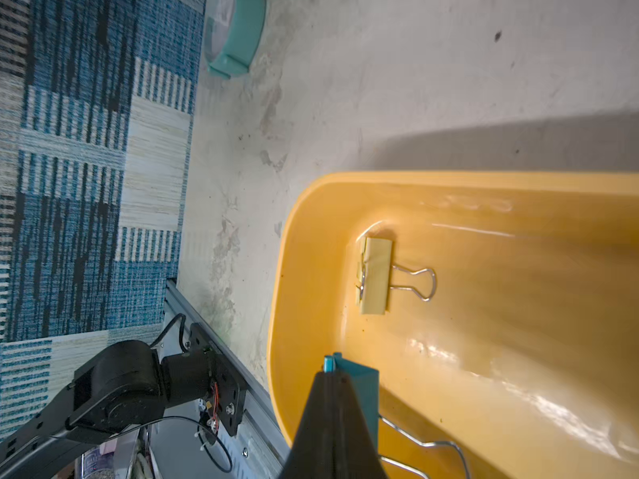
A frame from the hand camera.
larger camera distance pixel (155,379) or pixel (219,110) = pixel (219,110)
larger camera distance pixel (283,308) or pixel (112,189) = pixel (112,189)
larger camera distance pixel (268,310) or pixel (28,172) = pixel (28,172)
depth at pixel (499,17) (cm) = 15.1
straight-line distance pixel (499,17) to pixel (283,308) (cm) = 21.8
